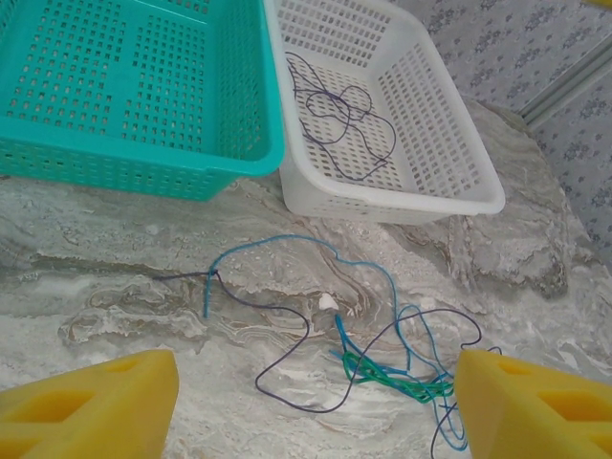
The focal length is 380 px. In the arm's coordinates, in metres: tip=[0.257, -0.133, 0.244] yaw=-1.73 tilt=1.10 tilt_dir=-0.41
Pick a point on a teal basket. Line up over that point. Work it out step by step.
Teal basket: at (149, 96)
Spot straight below the gripper: (177, 441)
Error right in the picture ~ -0.095 m
Error up in the picture ~ 0.319 m
Picture right, in the arm's axes = (cos(yaw), sin(yaw)) = (cos(-1.73), sin(-1.73)) = (-0.159, -0.987)
Picture up, in the arm's axes = (-sin(yaw), cos(yaw)) = (0.987, -0.159)
Move = error right * picture right + error up * picture up = -0.095 * (-0.159, -0.987) + 0.319 * (0.987, -0.159) = (0.330, 0.043) m
New position = tip + move = (0.257, -0.133) + (0.330, 0.043) = (0.587, -0.090) m
Distance to move = sqrt(0.330**2 + 0.043**2) = 0.333 m
Lined up to begin with (within 0.02 m)? 0.333 >= 0.02, so no
